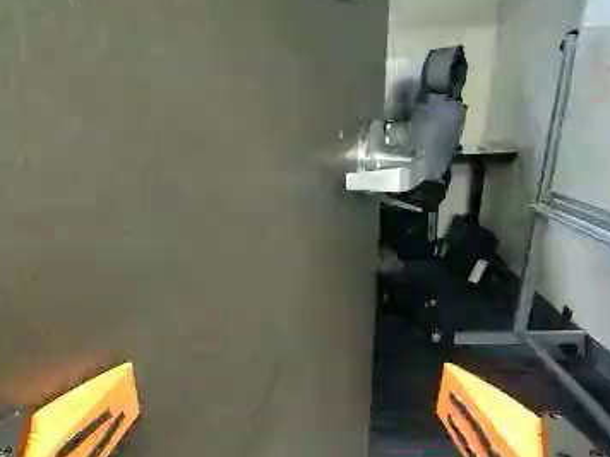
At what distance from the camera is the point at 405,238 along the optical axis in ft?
5.898

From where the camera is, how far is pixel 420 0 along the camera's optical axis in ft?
9.101

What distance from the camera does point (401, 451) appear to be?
1.257 metres

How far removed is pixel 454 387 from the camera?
0.166m

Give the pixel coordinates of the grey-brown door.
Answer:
(175,165)

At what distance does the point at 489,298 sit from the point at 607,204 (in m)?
1.119

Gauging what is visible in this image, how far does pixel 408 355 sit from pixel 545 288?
0.889 metres

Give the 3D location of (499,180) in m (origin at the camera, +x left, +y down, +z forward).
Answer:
(-1.209, -0.285, 2.715)

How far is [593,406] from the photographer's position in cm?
133.1

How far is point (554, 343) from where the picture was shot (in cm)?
179.4

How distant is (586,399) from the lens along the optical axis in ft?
4.476

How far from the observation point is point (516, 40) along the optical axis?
8.412ft

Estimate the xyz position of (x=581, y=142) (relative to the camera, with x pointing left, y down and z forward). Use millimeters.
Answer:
(-901, -271, 1448)

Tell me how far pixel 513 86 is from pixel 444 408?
2.823 m

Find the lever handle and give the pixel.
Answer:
[382, 175]

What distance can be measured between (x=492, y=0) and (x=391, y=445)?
2719 mm
